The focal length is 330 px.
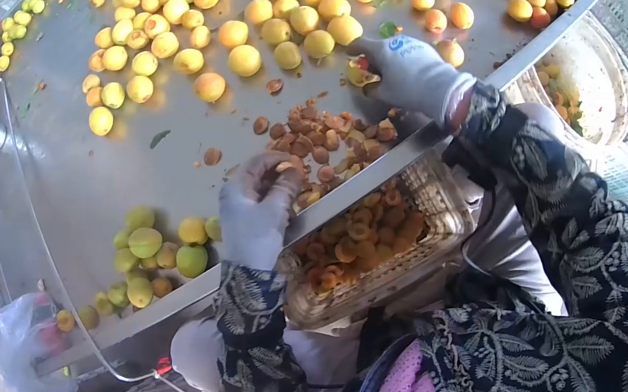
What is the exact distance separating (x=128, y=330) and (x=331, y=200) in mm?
343

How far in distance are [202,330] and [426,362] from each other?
0.258 meters

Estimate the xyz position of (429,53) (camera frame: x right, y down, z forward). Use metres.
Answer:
(0.132, -0.152, 0.317)

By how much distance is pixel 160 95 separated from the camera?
1.611ft

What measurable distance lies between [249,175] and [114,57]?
41.0 cm

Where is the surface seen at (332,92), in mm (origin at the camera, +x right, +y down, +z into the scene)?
(31, -156, 475)

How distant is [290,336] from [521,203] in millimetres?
348

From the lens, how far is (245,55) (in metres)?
0.431

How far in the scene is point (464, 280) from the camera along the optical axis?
0.396m

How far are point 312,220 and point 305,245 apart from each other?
332 mm

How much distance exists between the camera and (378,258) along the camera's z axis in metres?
0.714

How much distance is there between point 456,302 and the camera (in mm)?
389

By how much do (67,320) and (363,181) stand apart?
549 mm

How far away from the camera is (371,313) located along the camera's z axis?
55.3 centimetres

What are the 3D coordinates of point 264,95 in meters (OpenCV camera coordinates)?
(-0.071, -0.148, 0.458)

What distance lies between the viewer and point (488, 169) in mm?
317

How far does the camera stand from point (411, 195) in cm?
79.5

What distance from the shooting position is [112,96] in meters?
0.451
